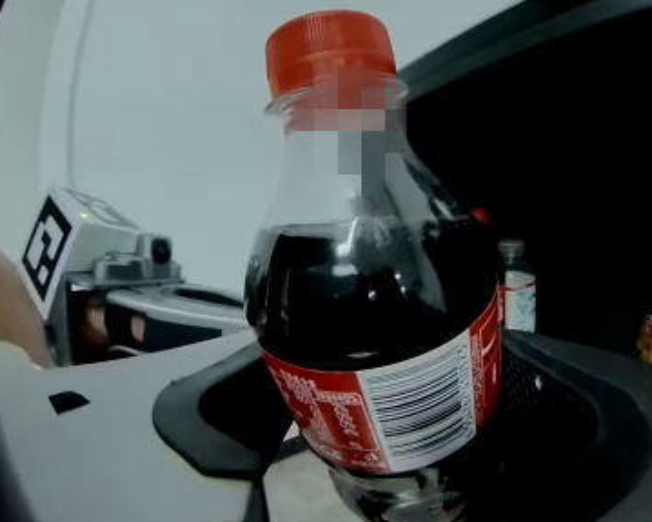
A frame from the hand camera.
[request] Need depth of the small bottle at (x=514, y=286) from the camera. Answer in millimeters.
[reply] 330 mm.
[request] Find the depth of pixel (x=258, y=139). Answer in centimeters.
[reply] 81.7 cm.
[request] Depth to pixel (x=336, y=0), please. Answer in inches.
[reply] 31.2 in.
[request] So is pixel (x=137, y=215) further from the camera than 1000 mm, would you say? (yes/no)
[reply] No.
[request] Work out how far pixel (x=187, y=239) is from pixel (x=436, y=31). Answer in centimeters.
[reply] 90.7 cm.
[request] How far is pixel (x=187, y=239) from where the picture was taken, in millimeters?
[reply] 808 mm.
